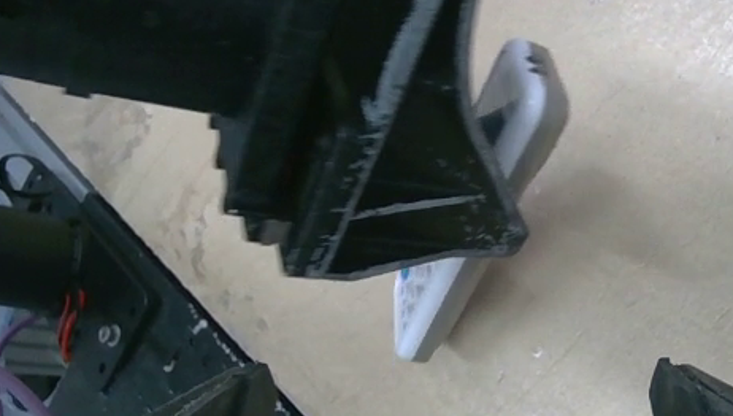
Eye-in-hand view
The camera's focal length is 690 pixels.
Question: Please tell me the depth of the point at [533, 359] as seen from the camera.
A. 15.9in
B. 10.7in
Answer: B

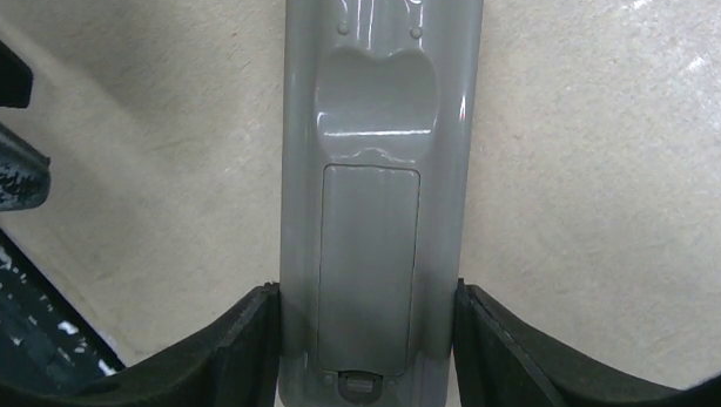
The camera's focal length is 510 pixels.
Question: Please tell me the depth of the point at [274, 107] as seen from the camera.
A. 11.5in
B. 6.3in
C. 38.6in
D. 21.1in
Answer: B

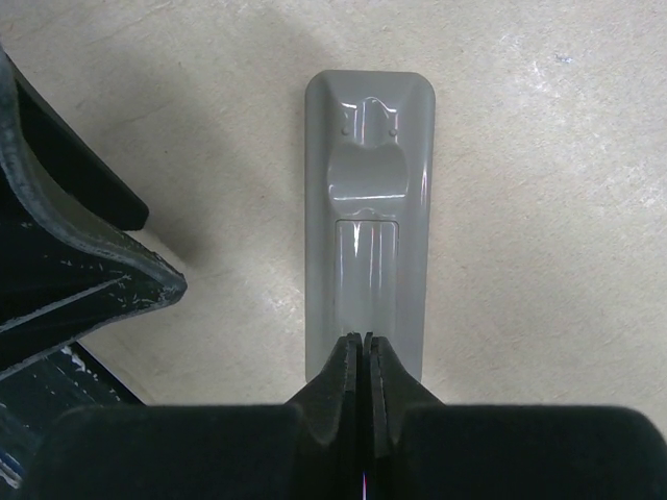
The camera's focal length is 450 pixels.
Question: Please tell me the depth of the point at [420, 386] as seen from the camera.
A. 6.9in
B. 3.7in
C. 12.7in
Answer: B

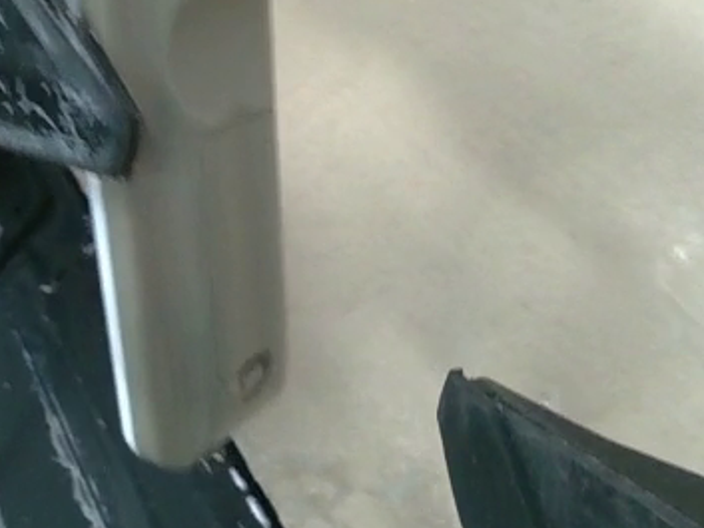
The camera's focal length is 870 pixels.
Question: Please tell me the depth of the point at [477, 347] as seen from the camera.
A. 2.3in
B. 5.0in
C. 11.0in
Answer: C

